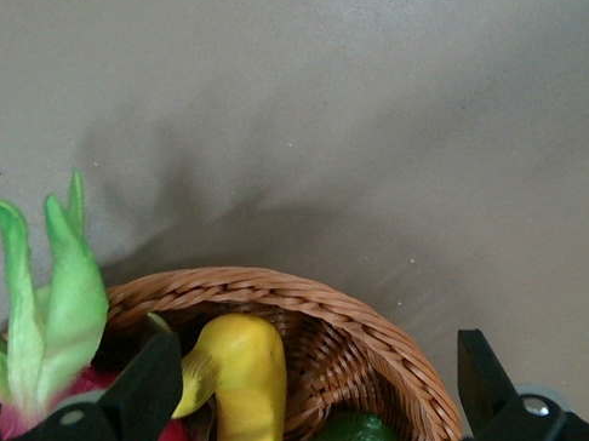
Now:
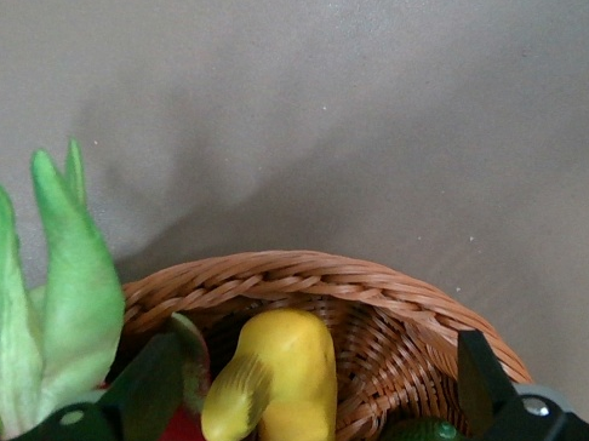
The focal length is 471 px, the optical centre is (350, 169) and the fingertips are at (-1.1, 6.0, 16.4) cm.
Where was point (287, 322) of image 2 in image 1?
[238, 325]
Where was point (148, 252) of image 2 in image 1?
[135, 258]
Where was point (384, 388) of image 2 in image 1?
[330, 384]
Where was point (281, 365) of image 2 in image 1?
[229, 359]
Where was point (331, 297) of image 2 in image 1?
[278, 306]
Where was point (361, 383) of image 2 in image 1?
[310, 379]
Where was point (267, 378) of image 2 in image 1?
[215, 368]
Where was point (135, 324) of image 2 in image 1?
[117, 319]
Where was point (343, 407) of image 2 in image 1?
[294, 399]
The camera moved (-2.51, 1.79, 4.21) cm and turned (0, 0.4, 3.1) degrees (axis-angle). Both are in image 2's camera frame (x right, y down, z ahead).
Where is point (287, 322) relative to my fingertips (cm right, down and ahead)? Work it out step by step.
Same point in image 1: (238, 325)
Lens distortion: small
Without the rotation = (238, 325) rotated by (0, -0.4, -3.1) degrees = (243, 331)
Parallax in x = 243 - 287 = -44 px
Pixels from centre = 243 - 350 = -107 px
Depth = (focal length * move right - pixels from centre * move ahead) / parallax = (471 * (-2.51) - (-107) * 4.21) / (-44) = (-1182.21 - (-450.47)) / (-44) = -731.74 / (-44) = 16.6 cm
Right of the camera = (x - centre x) * depth / focal length = (287 - 350) * 16.6 / 471 = -2.2 cm
Down from the camera = (y - centre y) * depth / focal length = (322 - 169) * 16.6 / 471 = 5.4 cm
From the fingertips = (right, down, depth) - fingertips = (-2.2, 5.4, 16.6) - (-1.1, 6.0, 16.4) = (-1.1, -0.6, 0.2) cm
Between the fingers? yes
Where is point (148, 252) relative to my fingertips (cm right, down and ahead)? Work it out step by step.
Same point in image 1: (135, 258)
Lens distortion: small
Without the rotation = (135, 258) rotated by (0, -0.4, -3.1) degrees = (136, 270)
Parallax in y = 270 - 252 = 18 px
Pixels from centre = 270 - 169 = 101 px
Depth = (focal length * move down - pixels from centre * move ahead) / parallax = (471 * 1.79 - 101 * 4.21) / 18 = (843.09 - 425.21) / 18 = 417.88 / 18 = 23.2 cm
Right of the camera = (x - centre x) * depth / focal length = (148 - 350) * 23.2 / 471 = -9.9 cm
Down from the camera = (y - centre y) * depth / focal length = (252 - 169) * 23.2 / 471 = 4.1 cm
From the fingertips = (right, down, depth) - fingertips = (-9.9, 4.1, 23.2) - (-1.1, 6.0, 16.4) = (-8.8, -1.9, 6.8) cm
Between the fingers? no
